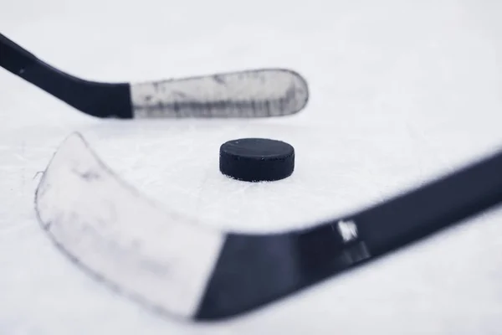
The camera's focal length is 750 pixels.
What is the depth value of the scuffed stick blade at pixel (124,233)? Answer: roughly 57.4 cm
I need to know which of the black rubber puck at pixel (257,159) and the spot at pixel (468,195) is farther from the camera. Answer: the black rubber puck at pixel (257,159)
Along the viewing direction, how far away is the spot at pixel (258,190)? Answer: roughly 75.2 cm
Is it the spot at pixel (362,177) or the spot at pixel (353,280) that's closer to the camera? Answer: the spot at pixel (353,280)
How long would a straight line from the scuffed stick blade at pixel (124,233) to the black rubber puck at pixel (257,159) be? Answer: roughly 22.4 cm
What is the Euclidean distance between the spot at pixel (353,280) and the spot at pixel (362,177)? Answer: roughly 24.3 cm
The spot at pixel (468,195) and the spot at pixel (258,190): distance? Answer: roughly 27.9 cm
